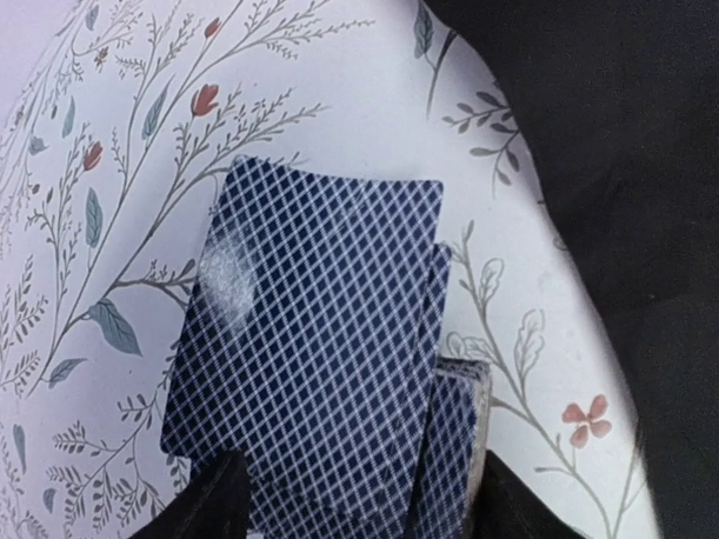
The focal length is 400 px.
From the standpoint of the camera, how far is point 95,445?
139 mm

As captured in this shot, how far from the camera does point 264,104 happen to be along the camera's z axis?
0.132m

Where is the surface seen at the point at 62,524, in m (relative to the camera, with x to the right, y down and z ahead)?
(-0.159, 0.138, 0.144)

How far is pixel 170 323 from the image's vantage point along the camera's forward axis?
13.2cm

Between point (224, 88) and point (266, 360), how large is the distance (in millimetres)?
108

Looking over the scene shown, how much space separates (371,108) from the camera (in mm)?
119

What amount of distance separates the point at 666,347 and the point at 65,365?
9.06 inches

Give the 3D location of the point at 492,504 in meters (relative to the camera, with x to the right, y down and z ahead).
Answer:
(0.029, 0.051, 0.074)

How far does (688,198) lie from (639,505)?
85mm

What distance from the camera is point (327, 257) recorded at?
96 millimetres

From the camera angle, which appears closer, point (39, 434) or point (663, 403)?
point (663, 403)

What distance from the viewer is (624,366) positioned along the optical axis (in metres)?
0.084

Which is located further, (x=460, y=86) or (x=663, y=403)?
(x=460, y=86)

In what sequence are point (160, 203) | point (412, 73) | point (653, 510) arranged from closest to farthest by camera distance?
point (653, 510)
point (412, 73)
point (160, 203)

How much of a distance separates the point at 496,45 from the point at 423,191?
55 mm

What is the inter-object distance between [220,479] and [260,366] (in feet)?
0.093

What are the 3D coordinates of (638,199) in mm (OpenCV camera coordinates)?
(74, -18, 88)

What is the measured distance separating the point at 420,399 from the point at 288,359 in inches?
1.24

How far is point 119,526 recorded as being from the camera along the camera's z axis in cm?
13.1

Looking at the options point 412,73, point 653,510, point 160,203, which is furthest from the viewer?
point 160,203

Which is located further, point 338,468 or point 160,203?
point 160,203

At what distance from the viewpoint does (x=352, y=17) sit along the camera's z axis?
127 millimetres

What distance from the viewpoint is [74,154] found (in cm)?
17.0
